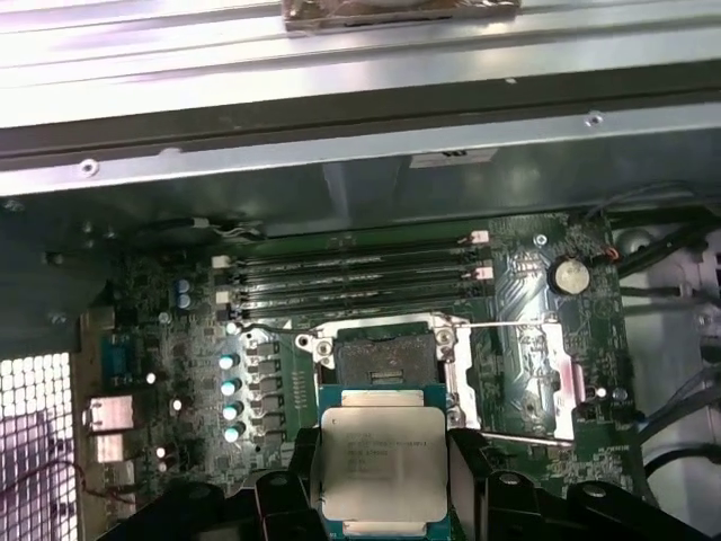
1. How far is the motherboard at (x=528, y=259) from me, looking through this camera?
266 mm
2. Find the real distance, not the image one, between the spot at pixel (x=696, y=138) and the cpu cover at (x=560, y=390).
128 mm
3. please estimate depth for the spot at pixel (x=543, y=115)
120 mm
